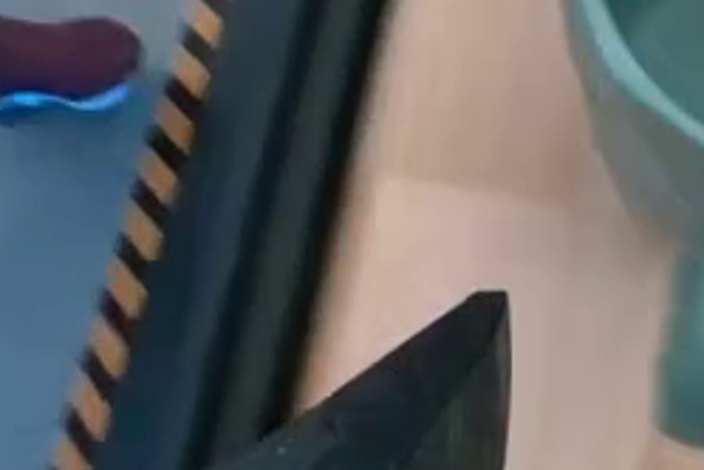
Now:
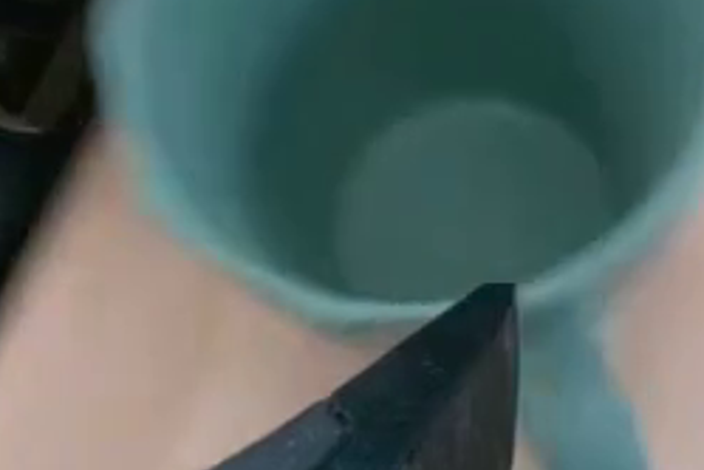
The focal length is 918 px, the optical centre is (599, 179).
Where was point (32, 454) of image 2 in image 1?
[486, 15]
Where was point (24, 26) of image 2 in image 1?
out of view
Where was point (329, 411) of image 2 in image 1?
on the gripper
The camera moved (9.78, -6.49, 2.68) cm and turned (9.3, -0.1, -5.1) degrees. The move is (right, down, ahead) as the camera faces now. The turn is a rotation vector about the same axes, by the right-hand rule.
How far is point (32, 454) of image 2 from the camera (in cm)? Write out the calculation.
Same point in image 1: (486, 15)
Lens distortion: too large to triangulate
Depth ≈ 19.6 cm
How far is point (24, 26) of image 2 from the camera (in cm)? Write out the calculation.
Same point in image 1: out of view, so can't triangulate
Depth ≈ 19.4 cm
